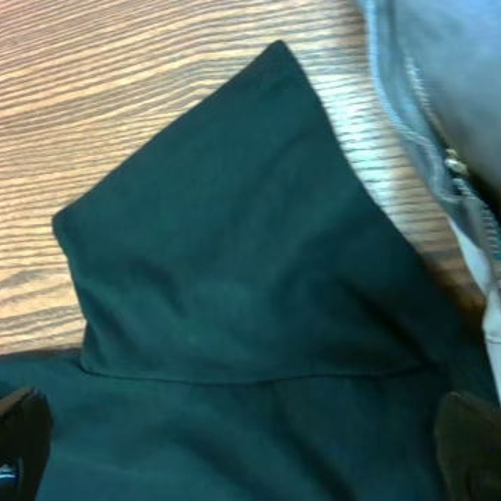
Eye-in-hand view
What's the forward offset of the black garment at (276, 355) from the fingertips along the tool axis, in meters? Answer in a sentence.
Along where the gripper points, the separation between its tips and the black garment at (276, 355) is 0.111 m.
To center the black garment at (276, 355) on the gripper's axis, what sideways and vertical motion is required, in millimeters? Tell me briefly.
Shift 16 mm to the right and 71 mm down.
